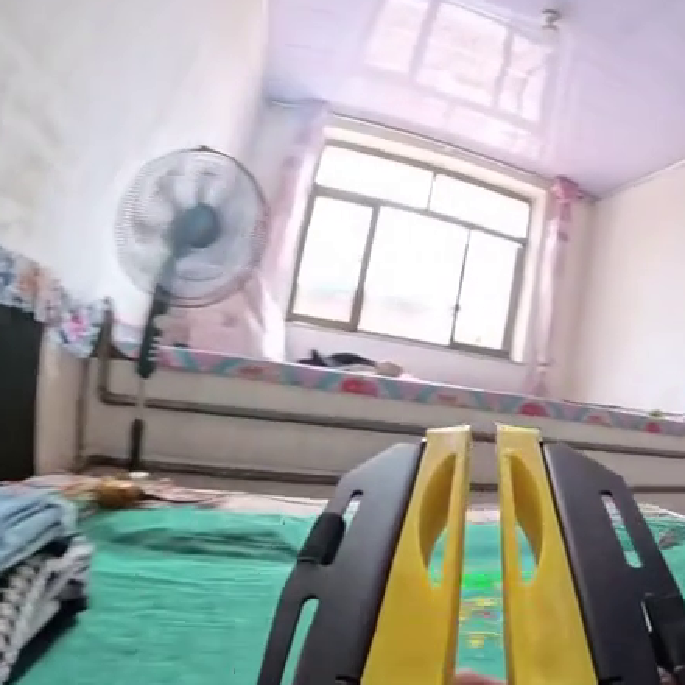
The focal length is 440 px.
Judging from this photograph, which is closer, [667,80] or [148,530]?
[148,530]

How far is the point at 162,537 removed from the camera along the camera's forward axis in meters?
0.821

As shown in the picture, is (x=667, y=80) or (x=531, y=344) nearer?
(x=667, y=80)

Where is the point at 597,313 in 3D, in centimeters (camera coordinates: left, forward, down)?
(-248.7, 389.4, -38.0)

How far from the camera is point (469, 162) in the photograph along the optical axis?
4.046m

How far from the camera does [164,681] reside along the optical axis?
1.340ft

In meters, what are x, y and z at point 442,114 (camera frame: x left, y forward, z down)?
(-0.751, 3.677, -2.062)

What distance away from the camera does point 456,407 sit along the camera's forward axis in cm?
193.4

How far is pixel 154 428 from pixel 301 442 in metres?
0.632

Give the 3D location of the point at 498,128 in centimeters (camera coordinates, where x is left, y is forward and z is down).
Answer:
(-126.2, 364.9, -199.9)

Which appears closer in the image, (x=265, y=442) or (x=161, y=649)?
(x=161, y=649)

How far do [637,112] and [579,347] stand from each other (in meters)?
2.387

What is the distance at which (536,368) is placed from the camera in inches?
154.33

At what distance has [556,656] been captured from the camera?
51 mm

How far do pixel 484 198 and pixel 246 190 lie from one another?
10.379 ft

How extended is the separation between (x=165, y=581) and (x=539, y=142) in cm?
426.9

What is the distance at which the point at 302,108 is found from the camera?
148.02 inches

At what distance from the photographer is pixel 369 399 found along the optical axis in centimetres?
190.7

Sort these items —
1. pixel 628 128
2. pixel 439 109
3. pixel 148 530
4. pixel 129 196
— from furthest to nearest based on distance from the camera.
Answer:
pixel 439 109 > pixel 628 128 > pixel 129 196 > pixel 148 530

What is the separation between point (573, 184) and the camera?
159.98 inches

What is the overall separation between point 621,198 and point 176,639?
15.914 ft

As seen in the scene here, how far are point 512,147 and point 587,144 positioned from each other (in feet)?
2.308

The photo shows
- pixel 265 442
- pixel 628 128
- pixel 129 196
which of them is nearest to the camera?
pixel 129 196
